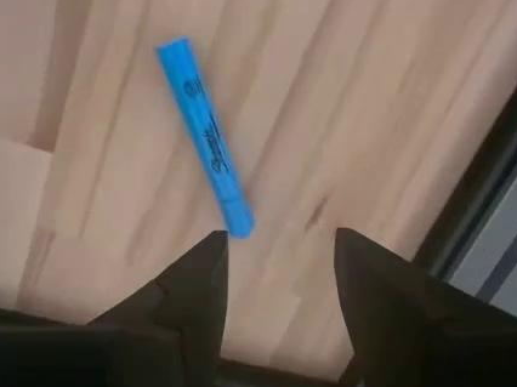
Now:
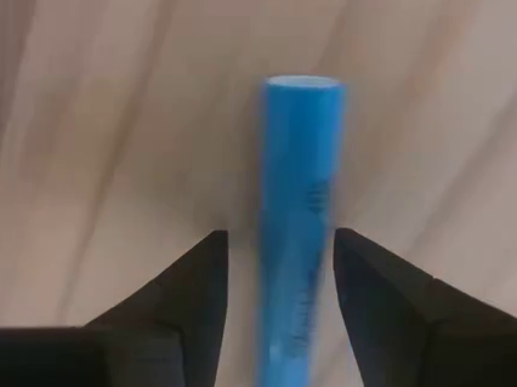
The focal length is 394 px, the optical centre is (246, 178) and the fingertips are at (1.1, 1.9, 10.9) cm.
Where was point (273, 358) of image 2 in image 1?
[215, 178]
